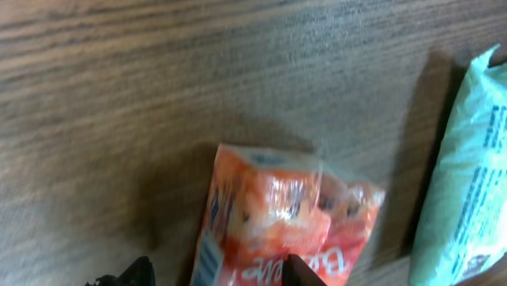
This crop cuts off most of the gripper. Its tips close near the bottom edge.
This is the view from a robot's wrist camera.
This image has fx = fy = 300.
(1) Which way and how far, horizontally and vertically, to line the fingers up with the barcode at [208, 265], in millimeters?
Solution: 3 left; 0 up
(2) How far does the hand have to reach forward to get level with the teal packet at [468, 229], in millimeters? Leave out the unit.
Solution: 42
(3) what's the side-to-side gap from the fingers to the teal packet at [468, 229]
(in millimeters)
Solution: 116 right
